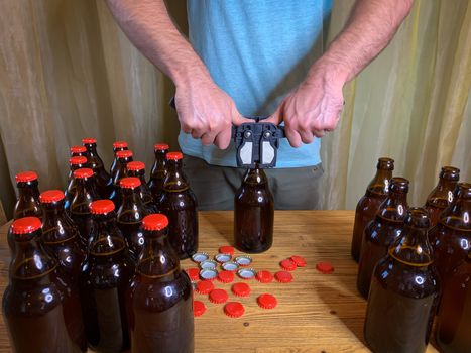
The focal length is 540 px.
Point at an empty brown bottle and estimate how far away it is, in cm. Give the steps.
Location: (382, 232)
Edge pixels: (358, 289), (404, 179)
Size in the image = √((404 − 358)² + (289 − 179)²) = 119 px
Physical size ≈ 17.0 cm
Distance = focal length × physical size / size in the image = 540 × 17.0 / 119 = 77.1 cm
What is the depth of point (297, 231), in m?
1.004
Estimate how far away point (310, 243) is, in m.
0.954
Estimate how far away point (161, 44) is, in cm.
94.9
